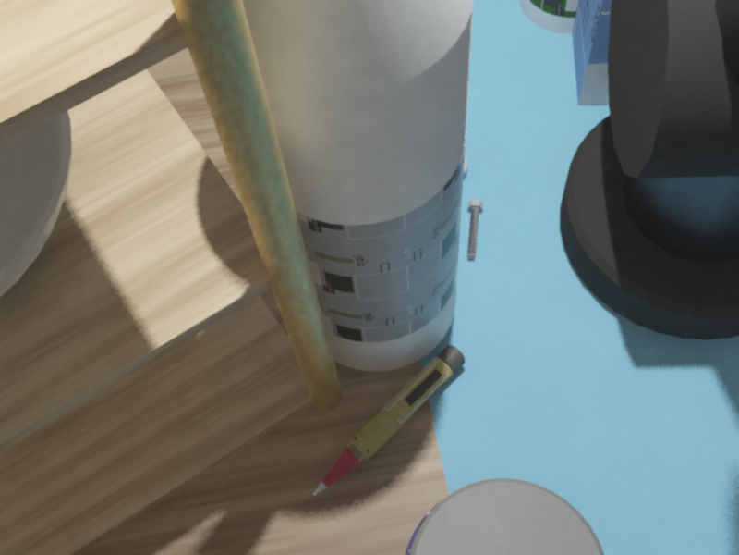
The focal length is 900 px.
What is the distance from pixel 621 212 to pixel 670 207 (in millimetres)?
43

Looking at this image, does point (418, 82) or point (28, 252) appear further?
point (28, 252)

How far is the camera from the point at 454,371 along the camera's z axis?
0.472m

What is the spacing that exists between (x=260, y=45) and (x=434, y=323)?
21.6 centimetres

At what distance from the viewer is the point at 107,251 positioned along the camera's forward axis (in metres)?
0.358

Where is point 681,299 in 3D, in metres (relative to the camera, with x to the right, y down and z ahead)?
(0.159, 0.011, 0.456)

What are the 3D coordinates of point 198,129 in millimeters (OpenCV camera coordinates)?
(-108, -93, 565)

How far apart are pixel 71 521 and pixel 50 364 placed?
14.6cm

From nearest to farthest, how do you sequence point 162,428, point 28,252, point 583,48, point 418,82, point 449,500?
1. point 418,82
2. point 28,252
3. point 449,500
4. point 162,428
5. point 583,48

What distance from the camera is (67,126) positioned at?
1.094 ft

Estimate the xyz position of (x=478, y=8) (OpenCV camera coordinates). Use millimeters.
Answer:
(73, -179, 599)

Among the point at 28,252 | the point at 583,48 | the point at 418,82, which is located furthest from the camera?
the point at 583,48

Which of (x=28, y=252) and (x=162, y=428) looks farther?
(x=162, y=428)

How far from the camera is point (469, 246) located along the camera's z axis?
0.511m

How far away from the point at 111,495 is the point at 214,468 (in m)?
0.053

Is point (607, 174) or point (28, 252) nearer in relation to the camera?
point (28, 252)

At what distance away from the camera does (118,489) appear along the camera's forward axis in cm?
45.5

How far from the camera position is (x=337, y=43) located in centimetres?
26.7

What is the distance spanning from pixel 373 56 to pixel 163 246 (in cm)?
13.2

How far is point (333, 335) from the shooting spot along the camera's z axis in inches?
17.84

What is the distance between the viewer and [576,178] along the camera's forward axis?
49.3 centimetres

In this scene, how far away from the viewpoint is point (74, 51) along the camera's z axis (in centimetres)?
22.3

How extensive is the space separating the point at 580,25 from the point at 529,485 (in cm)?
31.9
